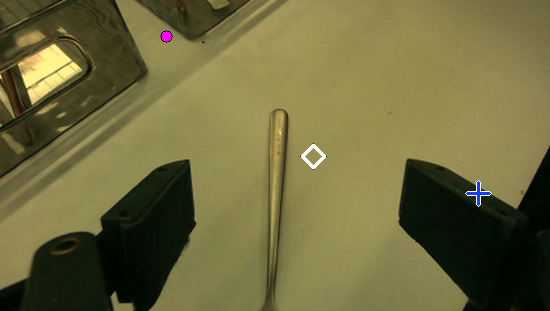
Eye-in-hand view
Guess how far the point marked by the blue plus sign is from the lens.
7.3 cm
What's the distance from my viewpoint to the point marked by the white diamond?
19.9 cm
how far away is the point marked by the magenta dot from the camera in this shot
23.3 cm
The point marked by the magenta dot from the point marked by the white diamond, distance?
15.8 cm
